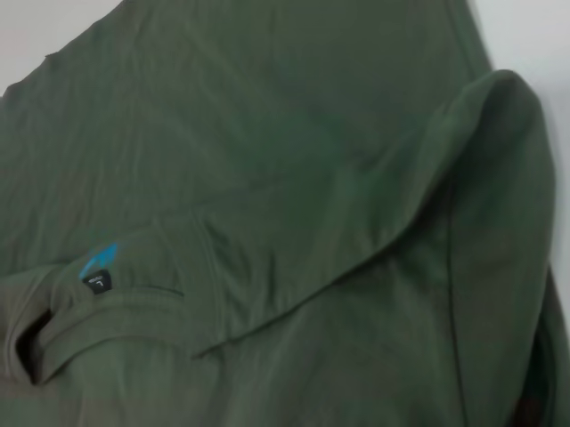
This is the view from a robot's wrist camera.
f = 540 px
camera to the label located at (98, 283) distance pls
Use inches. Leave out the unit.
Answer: 14.7
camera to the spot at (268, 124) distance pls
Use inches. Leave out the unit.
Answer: 13.0
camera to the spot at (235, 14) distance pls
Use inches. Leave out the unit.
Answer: 15.6
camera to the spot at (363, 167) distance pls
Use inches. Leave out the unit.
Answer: 10.7
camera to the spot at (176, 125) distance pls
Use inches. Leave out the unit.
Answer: 15.2
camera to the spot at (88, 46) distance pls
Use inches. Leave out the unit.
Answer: 20.5
